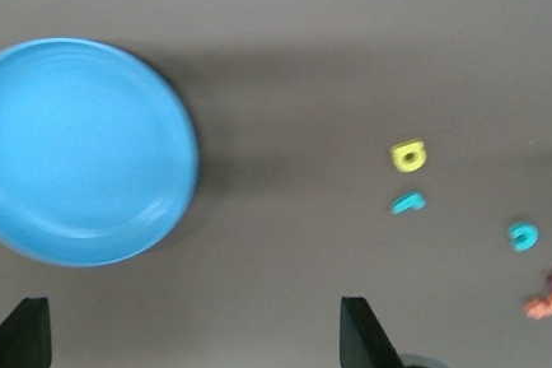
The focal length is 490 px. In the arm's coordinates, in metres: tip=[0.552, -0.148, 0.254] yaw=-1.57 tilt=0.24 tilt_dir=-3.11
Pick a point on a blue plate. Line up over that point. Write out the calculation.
Blue plate: at (73, 148)
Where the gripper would land: (212, 95)
Gap right in the image ≈ -0.119 m
Gap up in the image ≈ -0.042 m
Image right, in the arm's axes = (cos(yaw), sin(yaw)) = (cos(-1.57), sin(-1.57)) = (0.001, -1.000)
Image up, in the arm's axes = (-sin(yaw), cos(yaw)) = (1.000, 0.001)
Move = gap right × image right + gap up × image up = -0.119 × (0.001, -1.000) + (-0.042) × (1.000, 0.001) = (-0.042, 0.119) m
New position = tip + move = (0.552, -0.148) + (-0.042, 0.119) = (0.510, -0.029) m
Length of the move = √((-0.042)² + 0.119²) = 0.126 m
Lined up before moving (within 0.02 m)? 0.126 ≥ 0.02, so no
